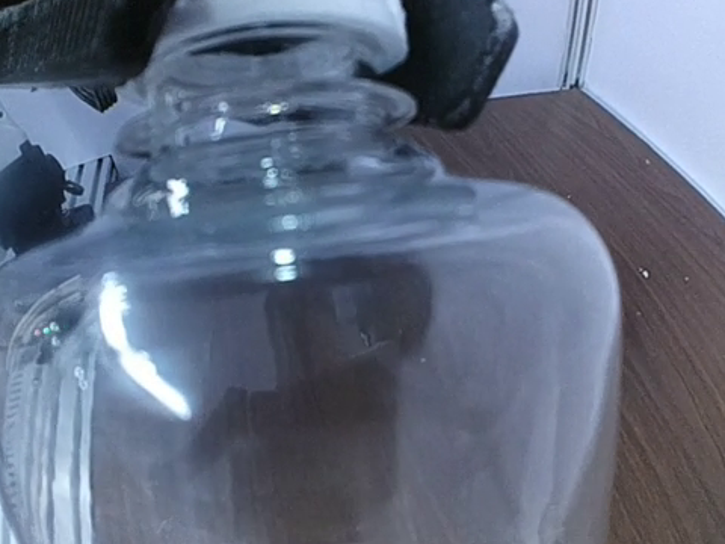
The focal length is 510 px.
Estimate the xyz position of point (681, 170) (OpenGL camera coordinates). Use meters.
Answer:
(0.418, 0.138, -0.575)

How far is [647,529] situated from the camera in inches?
11.25

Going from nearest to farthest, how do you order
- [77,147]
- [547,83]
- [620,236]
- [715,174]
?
[620,236] → [715,174] → [77,147] → [547,83]

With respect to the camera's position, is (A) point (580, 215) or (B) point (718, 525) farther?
(A) point (580, 215)

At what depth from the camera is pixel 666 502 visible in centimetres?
29.7

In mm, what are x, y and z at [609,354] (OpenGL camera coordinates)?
(205, -66, -389)

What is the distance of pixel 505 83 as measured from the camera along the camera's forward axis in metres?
0.75

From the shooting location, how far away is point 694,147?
55.9 centimetres

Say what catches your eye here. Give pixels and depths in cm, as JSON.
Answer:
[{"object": "white wall", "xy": [706, 77], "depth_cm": 50.7}]

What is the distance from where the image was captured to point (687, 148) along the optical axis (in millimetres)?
571

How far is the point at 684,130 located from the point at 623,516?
509mm

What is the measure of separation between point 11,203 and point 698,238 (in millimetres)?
690

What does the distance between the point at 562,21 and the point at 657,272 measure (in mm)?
466

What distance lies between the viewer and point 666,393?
14.10 inches

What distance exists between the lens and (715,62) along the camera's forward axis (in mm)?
484

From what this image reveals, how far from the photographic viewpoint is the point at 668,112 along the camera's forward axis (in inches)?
23.19

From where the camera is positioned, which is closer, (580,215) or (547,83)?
(580,215)

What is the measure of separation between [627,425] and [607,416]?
0.058 ft
